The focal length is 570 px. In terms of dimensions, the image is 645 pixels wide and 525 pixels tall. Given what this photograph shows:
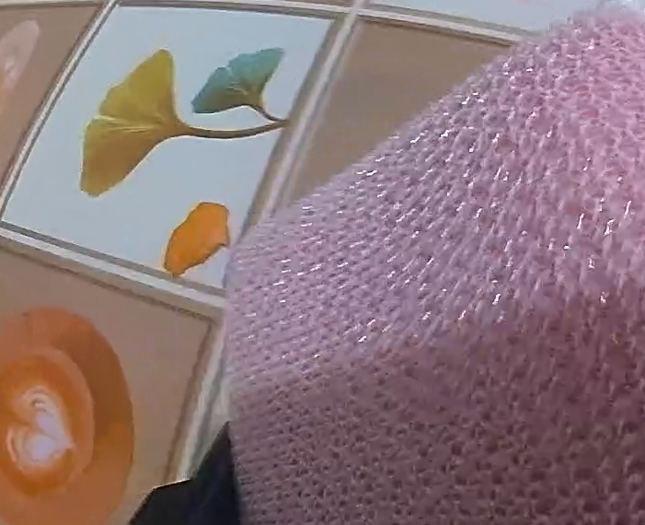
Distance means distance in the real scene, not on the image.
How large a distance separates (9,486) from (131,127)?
0.10m

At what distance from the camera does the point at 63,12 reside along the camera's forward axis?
6.42 inches

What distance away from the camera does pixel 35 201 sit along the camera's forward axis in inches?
5.60

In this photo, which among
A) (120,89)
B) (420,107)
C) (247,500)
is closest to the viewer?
(247,500)

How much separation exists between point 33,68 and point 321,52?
0.316 feet

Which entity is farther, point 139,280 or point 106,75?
point 106,75

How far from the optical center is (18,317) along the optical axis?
134 millimetres

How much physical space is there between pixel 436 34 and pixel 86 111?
96mm

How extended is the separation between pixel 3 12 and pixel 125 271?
128 millimetres

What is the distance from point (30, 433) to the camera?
125 millimetres

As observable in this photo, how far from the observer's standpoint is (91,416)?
0.401ft

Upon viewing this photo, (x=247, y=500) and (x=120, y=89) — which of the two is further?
(x=120, y=89)

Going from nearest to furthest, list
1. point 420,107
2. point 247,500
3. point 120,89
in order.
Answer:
point 247,500 < point 420,107 < point 120,89

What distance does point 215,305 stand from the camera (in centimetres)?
12.3

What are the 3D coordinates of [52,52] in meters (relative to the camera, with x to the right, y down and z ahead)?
(-0.088, -0.066, 0.158)

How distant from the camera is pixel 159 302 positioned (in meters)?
0.12

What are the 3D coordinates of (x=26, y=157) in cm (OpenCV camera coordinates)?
(-8.7, -3.1, 14.8)

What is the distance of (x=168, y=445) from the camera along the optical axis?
116mm

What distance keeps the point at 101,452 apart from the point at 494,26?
138mm

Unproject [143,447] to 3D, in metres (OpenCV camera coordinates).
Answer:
(-0.041, 0.039, 0.117)

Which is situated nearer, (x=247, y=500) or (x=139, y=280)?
(x=247, y=500)

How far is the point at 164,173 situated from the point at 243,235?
0.093 feet

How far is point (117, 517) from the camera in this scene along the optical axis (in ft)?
0.38
